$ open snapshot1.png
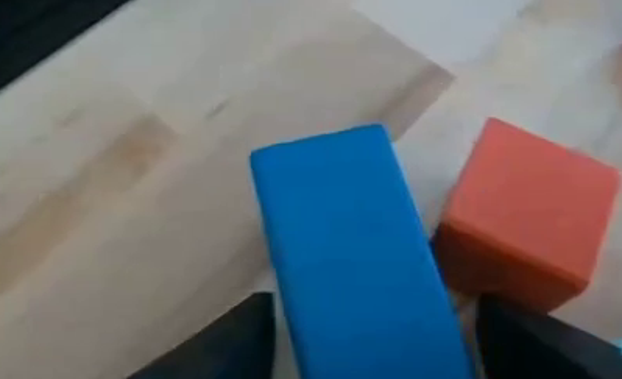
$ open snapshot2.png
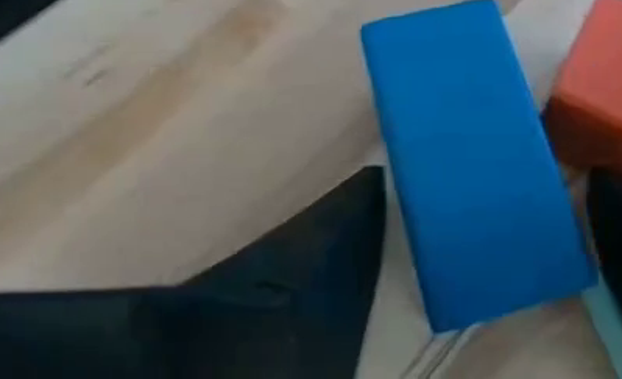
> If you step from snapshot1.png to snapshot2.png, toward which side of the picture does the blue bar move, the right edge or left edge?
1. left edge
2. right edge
2
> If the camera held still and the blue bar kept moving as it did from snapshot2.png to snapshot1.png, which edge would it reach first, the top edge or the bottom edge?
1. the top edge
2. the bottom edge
2
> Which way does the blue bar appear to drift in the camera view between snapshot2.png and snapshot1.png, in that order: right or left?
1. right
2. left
2
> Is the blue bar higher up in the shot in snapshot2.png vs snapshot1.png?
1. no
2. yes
2
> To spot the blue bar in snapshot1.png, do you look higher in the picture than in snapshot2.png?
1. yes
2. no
2
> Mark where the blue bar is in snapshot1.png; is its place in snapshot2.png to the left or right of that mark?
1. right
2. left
1
